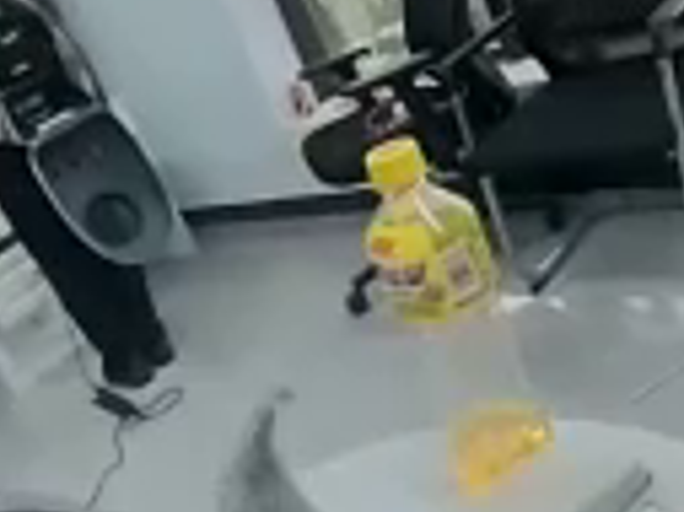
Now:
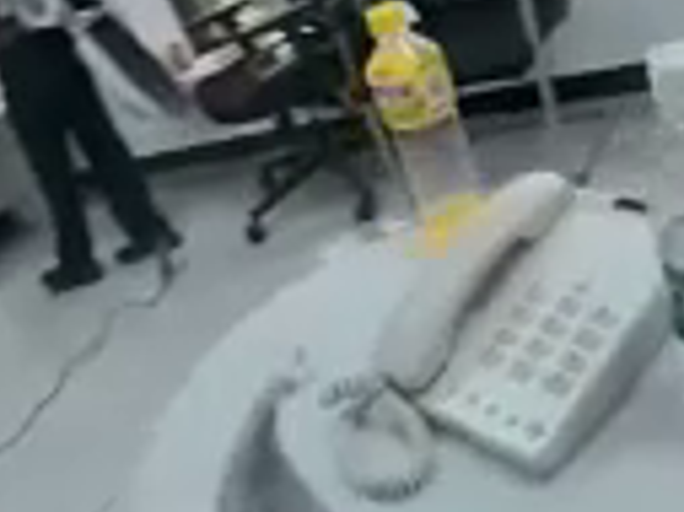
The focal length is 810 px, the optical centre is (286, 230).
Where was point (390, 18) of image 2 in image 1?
[396, 166]
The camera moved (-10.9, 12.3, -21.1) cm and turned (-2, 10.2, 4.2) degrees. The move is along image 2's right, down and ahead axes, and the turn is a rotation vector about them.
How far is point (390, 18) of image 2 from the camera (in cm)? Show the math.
Same point in image 1: (396, 166)
Lens distortion: small
Without the rotation = (396, 166) rotated by (2, -10.2, -4.2) degrees = (245, 135)
Disparity in x = 245 - 390 = -145 px
Pixels from centre = 245 - 286 = -41 px
Depth = (focal length * move right - pixels from centre * move ahead) / disparity = (810 * (-10.9) - (-41) * (-21.1)) / (-145) = (-8829 - 865.1) / (-145) = -9694.1 / (-145) = 66.9 cm
